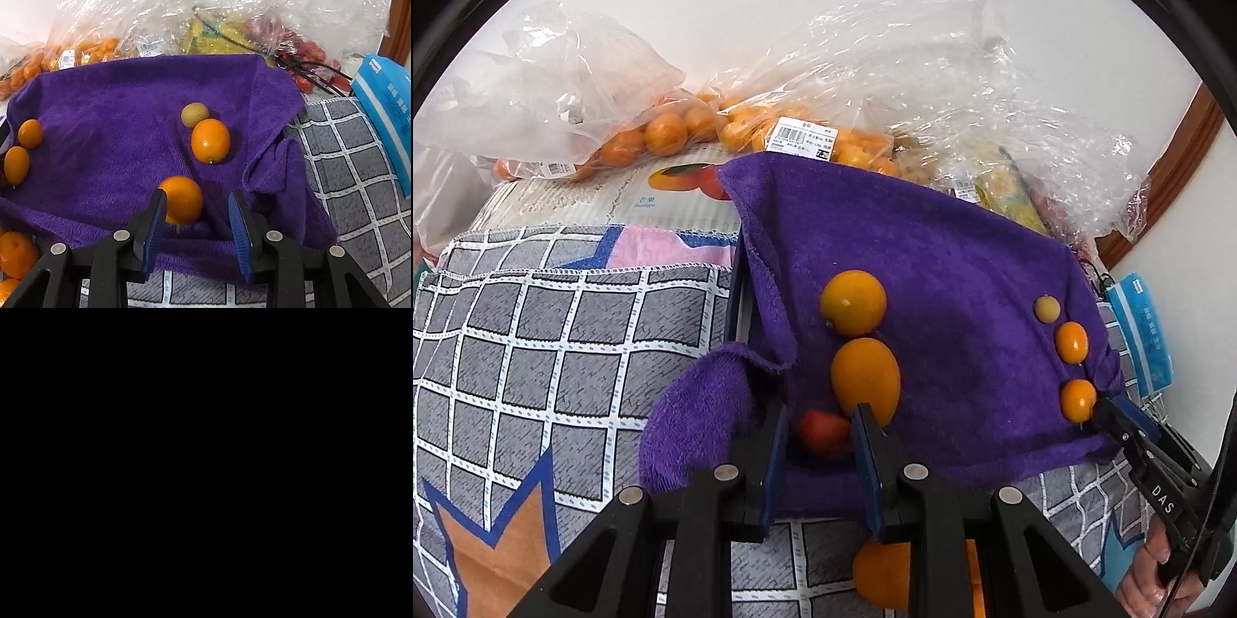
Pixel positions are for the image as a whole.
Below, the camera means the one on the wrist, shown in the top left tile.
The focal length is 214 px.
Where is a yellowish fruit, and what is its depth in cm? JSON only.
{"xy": [194, 114], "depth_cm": 19.1}
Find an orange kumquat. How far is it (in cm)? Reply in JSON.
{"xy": [182, 200], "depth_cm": 12.9}
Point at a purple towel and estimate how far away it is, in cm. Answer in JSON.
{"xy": [111, 120], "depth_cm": 22.0}
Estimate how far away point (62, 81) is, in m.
0.252
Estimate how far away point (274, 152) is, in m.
0.149
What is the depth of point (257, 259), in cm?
6.7
